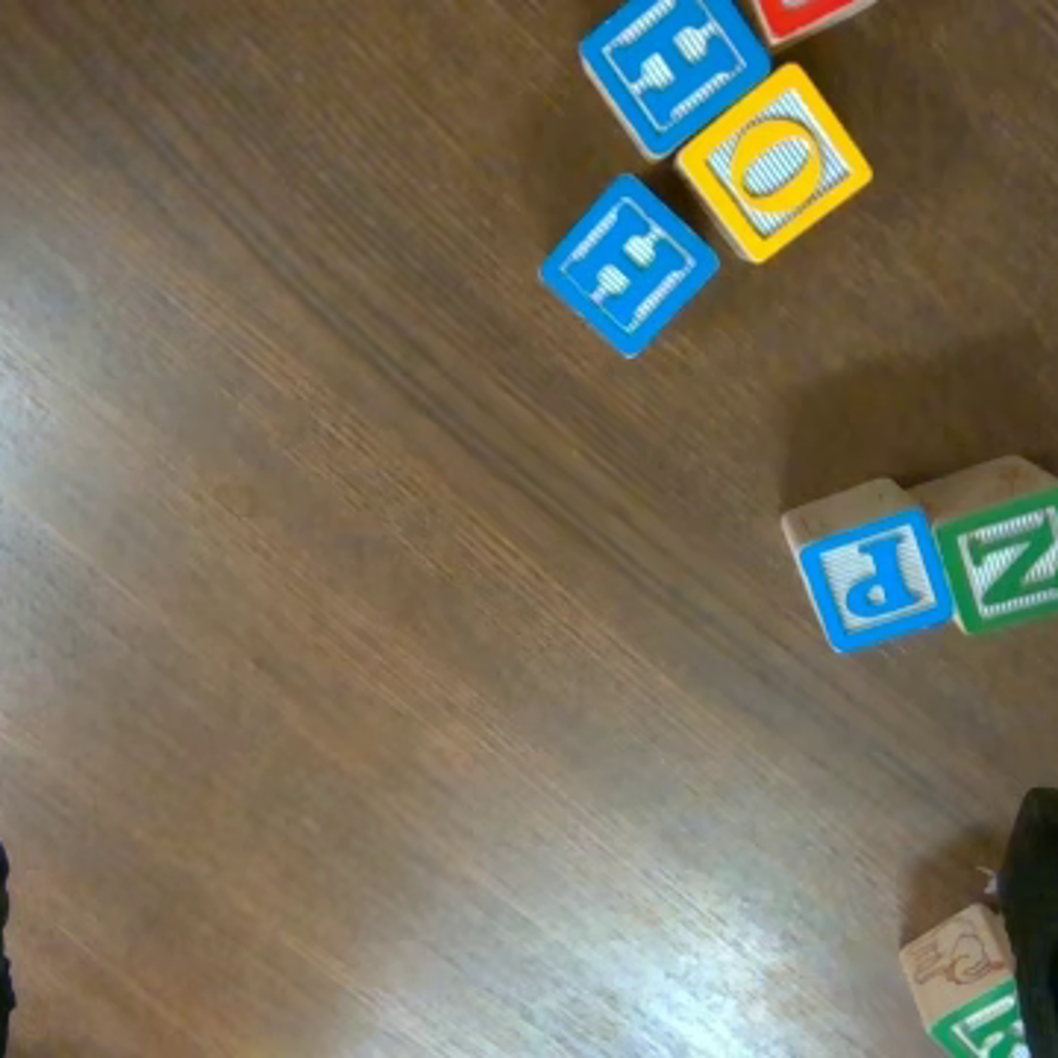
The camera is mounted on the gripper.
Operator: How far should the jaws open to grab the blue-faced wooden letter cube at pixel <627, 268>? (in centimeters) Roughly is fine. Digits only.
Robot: 3
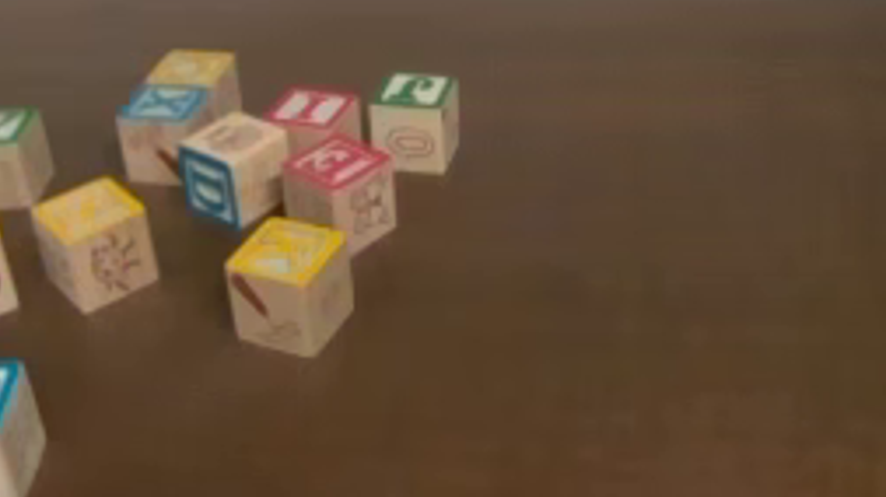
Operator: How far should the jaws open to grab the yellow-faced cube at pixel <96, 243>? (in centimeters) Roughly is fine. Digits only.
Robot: 4
